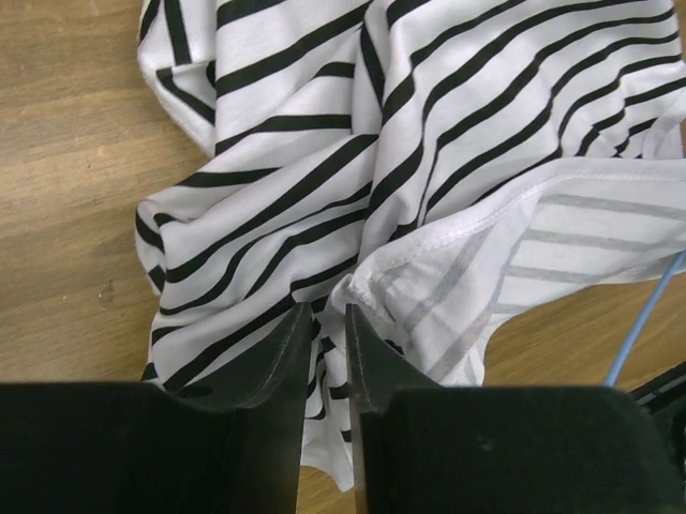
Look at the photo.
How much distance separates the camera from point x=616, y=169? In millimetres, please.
184 mm.
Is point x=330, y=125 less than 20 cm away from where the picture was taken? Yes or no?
Yes.
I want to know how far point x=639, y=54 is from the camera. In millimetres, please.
215 mm.
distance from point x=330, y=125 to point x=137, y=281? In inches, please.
3.8 in.
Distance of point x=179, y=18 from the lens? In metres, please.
0.134 m.
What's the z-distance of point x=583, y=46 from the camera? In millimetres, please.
195 mm.
